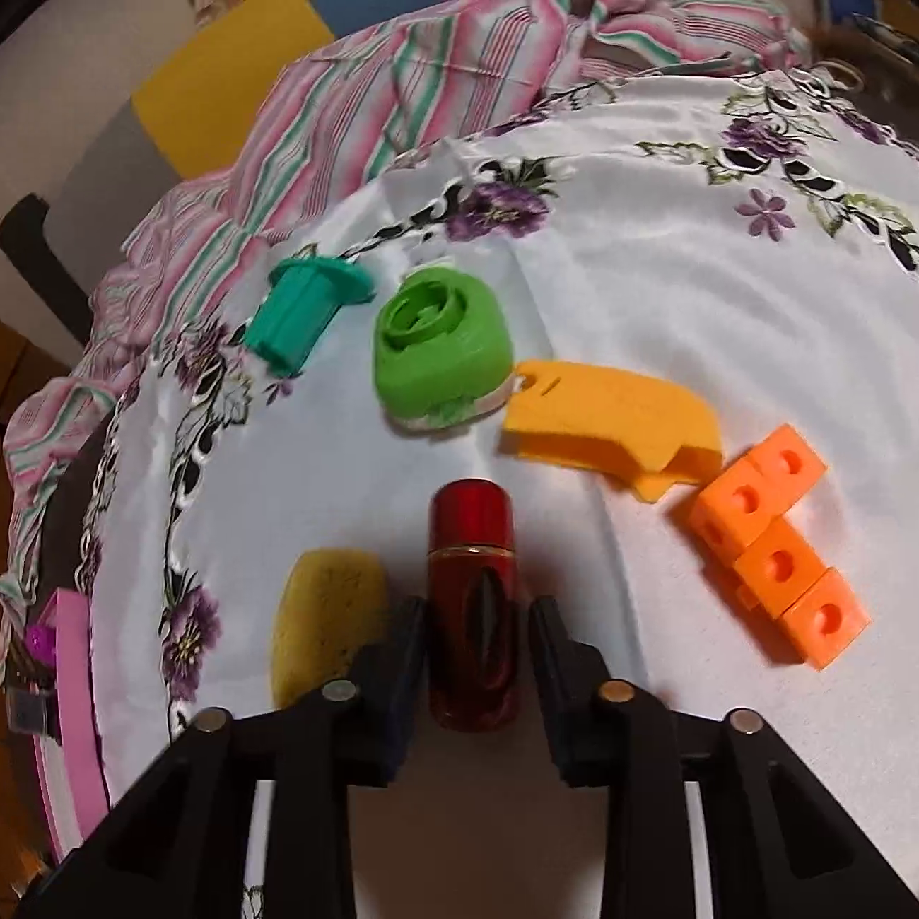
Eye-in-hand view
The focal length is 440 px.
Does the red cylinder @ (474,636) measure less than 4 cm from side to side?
yes

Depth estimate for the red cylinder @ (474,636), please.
Looks like 10.5 cm.

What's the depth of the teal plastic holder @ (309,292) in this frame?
19.5 cm from the camera.

